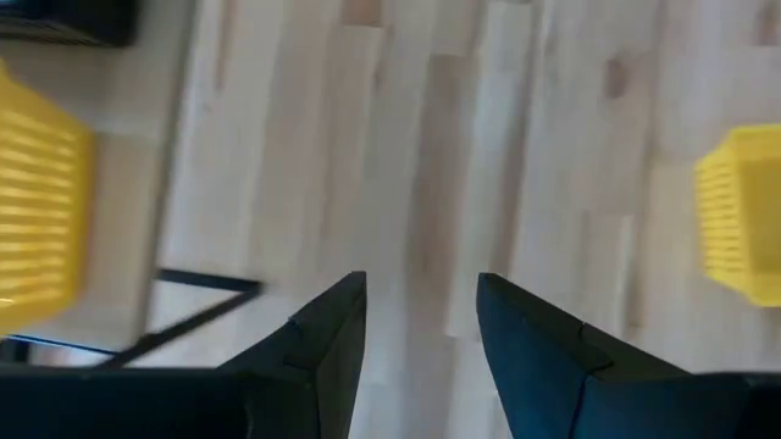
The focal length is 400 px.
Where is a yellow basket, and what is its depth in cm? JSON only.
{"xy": [44, 138], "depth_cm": 16.7}
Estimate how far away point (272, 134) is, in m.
0.344
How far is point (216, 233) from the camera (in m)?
0.344
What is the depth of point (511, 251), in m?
0.319
